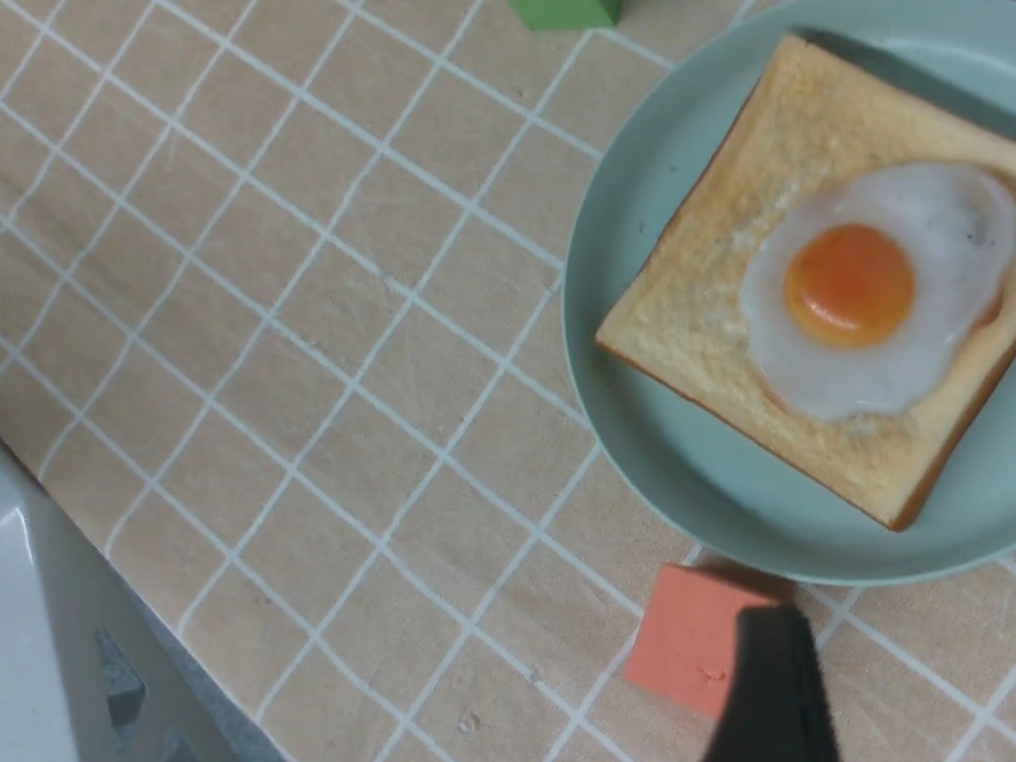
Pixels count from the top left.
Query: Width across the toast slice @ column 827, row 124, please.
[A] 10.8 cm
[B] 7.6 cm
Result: A
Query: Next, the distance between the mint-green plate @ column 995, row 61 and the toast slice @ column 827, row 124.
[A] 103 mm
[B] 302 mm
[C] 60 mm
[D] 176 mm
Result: C
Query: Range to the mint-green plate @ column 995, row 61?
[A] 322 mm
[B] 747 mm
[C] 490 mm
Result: A
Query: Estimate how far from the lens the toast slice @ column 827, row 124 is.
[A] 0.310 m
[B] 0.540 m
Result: A
